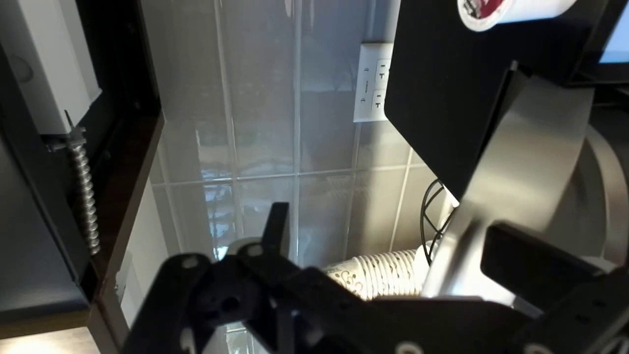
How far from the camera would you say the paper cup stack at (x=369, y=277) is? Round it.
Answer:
61 cm.
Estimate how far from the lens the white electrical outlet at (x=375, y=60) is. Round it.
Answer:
53 cm.
